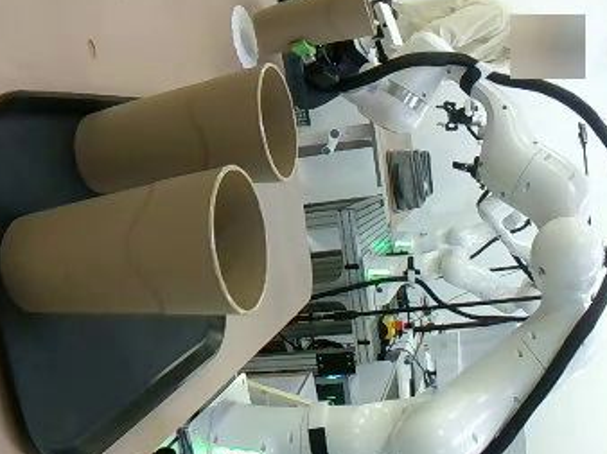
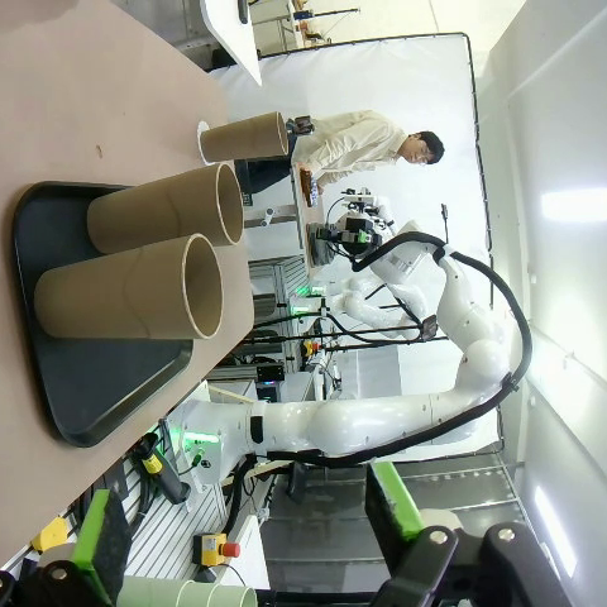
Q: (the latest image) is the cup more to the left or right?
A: Left.
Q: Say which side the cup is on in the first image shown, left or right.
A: Left.
